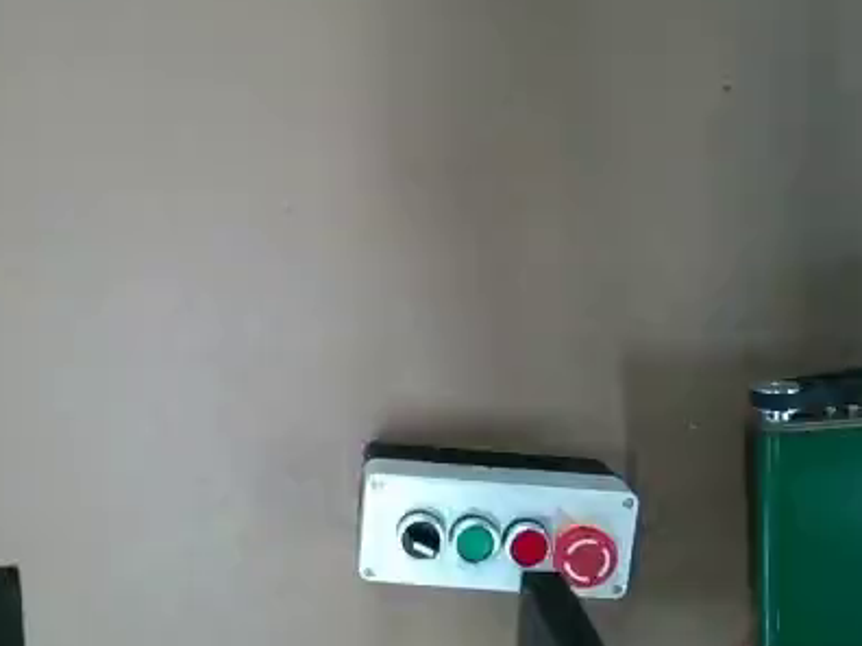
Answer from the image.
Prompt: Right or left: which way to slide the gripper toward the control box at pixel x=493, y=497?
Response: For the control box, it's right.

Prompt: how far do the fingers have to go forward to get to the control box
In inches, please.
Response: Roughly 14.2 inches.

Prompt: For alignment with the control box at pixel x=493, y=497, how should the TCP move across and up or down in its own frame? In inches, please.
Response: You'd move 4.3 inches right and 4.4 inches down.

